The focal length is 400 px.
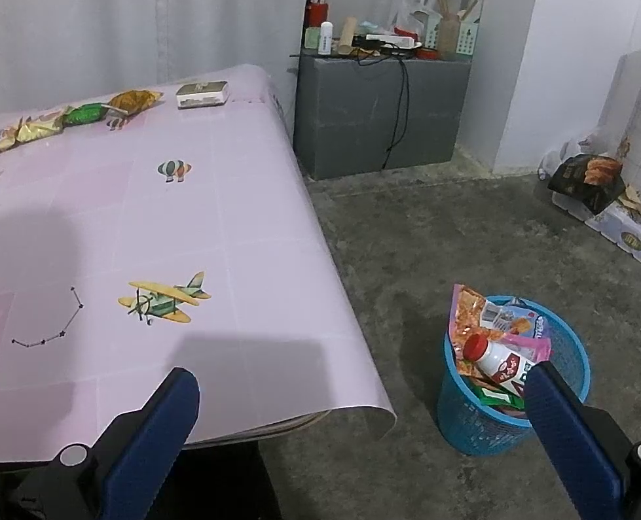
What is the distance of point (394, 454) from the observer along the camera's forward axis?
0.653 meters

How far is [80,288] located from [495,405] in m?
0.539

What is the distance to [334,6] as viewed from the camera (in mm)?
1162

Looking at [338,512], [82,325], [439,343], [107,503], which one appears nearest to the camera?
[107,503]

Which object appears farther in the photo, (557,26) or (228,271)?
(557,26)

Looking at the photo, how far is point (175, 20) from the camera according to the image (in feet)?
3.122

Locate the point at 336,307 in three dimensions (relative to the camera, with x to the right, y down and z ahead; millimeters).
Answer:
(11, 33, 285)

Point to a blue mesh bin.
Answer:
(513, 384)

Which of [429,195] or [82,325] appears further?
[429,195]

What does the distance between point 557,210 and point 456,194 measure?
0.389 metres

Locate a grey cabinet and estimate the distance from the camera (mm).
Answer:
[378, 115], 1197 mm

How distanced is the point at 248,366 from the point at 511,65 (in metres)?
1.347

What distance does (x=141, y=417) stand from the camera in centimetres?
8.1

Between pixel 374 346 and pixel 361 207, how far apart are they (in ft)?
1.653

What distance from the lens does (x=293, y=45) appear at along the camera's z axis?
1120mm

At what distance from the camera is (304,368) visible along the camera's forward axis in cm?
23.5

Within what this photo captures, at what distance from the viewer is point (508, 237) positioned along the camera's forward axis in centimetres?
112.6

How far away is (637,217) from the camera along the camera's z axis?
107.5 cm

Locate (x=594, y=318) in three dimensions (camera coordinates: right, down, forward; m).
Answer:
(0.716, 0.158, 0.877)
